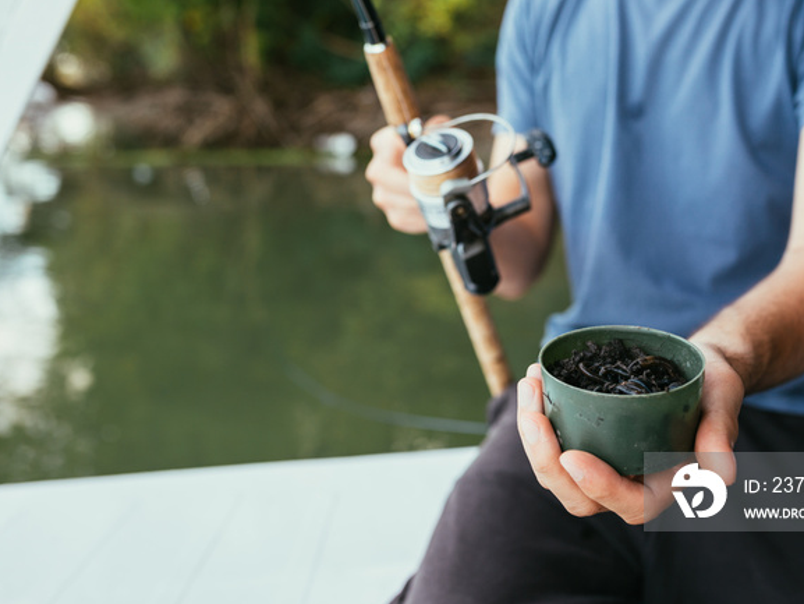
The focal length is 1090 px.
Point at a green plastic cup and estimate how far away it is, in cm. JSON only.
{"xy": [626, 412], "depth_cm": 56.4}
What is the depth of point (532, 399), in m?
0.612
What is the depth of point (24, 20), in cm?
79.0
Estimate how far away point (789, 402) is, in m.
0.834
